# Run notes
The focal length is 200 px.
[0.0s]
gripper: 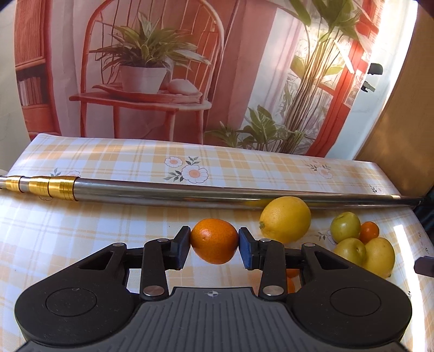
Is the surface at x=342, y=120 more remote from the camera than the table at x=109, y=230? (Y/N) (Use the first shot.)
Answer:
Y
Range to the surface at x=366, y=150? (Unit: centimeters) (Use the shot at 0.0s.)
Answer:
roughly 53.2 cm
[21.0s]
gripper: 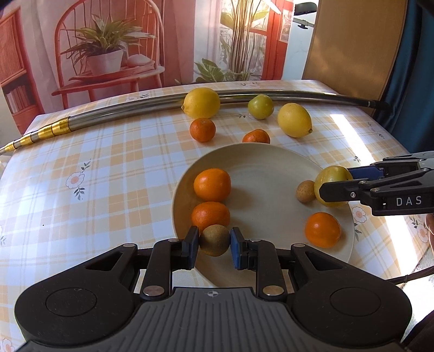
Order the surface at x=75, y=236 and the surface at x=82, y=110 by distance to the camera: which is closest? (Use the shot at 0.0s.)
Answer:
the surface at x=75, y=236
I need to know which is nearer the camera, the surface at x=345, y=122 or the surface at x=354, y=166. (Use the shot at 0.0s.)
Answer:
the surface at x=354, y=166
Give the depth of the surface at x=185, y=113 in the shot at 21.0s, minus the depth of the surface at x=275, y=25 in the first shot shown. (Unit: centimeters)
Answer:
-6.1 cm
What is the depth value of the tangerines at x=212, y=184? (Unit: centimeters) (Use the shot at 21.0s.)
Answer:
roughly 19.9 cm
